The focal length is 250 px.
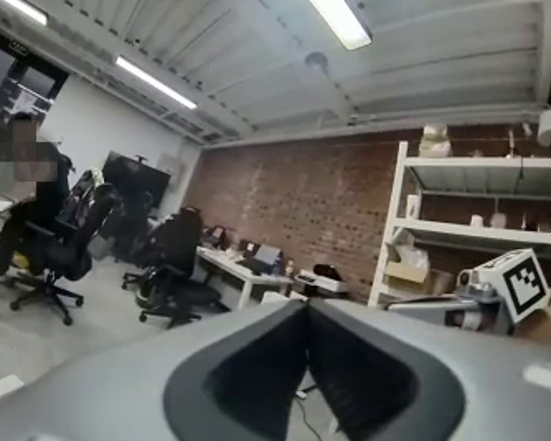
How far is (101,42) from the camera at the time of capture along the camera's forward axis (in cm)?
234.3

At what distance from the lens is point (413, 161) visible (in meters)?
1.46

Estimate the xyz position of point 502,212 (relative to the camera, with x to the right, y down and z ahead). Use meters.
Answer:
(1.677, 0.001, 1.438)

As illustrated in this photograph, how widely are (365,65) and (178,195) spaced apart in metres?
4.16

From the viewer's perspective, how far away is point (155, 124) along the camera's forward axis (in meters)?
4.38

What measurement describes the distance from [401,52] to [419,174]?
1.08 m

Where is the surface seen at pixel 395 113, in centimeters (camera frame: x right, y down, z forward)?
(127.3, -112.0, 229.5)

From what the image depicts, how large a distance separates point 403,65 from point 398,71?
102mm

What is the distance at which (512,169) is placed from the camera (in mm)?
1061

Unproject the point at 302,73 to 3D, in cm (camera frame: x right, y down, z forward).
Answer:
(24.8, -140.6, 211.0)

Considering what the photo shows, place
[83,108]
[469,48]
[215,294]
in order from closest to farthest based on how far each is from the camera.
[469,48] → [215,294] → [83,108]

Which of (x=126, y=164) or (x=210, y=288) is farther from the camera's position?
(x=126, y=164)

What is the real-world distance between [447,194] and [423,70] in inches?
44.92

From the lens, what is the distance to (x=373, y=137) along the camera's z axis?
248.2cm

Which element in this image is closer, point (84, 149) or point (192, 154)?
point (84, 149)

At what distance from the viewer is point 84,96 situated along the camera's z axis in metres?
3.46

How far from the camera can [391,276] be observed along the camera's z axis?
4.217 feet

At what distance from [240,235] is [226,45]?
7.873ft

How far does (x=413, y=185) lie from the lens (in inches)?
78.04

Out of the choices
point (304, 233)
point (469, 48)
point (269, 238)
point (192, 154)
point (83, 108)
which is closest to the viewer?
point (469, 48)

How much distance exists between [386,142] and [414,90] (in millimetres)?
623

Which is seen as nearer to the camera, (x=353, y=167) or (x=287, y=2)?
(x=287, y=2)

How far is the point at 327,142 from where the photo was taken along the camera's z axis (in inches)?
113.85
